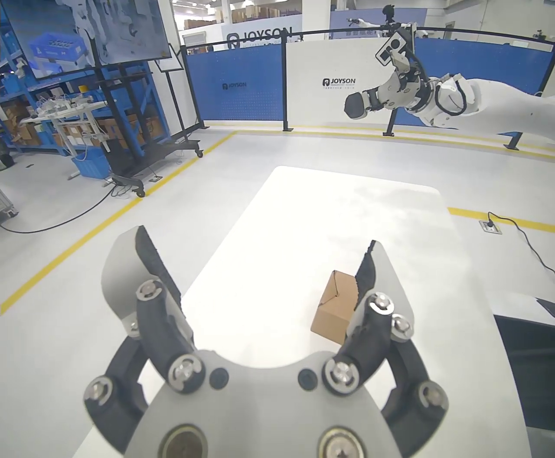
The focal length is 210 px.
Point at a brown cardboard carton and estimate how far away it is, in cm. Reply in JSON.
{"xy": [338, 302], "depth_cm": 32.4}
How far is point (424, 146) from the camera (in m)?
2.438
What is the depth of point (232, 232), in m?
0.571
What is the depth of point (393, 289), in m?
0.088
